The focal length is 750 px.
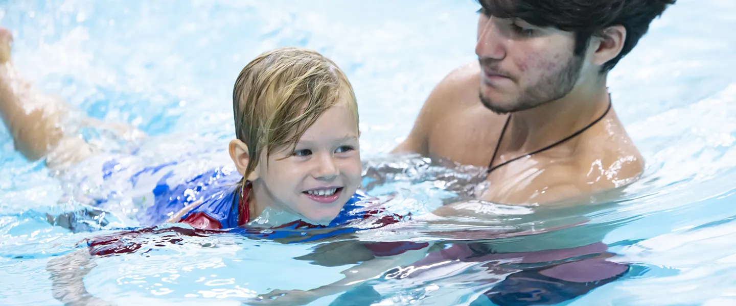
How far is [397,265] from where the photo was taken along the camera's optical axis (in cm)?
239

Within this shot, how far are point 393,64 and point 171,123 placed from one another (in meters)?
1.79

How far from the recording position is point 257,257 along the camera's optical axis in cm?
245

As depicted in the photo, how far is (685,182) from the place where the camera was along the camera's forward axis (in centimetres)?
306

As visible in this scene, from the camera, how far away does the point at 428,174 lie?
133 inches

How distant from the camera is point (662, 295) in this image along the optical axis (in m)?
2.27

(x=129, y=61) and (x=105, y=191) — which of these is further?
(x=129, y=61)

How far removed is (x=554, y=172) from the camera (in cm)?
292

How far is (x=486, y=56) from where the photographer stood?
294 cm

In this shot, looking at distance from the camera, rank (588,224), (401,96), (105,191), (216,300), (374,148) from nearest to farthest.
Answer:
1. (216,300)
2. (588,224)
3. (105,191)
4. (374,148)
5. (401,96)

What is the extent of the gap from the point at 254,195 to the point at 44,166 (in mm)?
1533

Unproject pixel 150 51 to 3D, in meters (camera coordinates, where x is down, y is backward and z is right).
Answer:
(-0.77, -5.68, -1.65)

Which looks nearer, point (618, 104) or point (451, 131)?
point (451, 131)

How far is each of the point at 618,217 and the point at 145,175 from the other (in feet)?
6.46

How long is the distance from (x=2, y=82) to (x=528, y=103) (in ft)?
8.62

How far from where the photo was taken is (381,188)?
11.2 ft

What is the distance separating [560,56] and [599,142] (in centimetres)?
38

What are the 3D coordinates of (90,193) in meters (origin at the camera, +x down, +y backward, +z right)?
(0.18, -3.27, -1.21)

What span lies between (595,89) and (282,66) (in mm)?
1394

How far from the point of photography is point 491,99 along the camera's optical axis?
3.01 m

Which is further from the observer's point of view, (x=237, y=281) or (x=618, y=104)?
(x=618, y=104)

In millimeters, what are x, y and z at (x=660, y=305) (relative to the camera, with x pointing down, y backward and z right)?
(454, -2229, 871)

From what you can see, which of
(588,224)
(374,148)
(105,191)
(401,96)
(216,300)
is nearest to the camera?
(216,300)
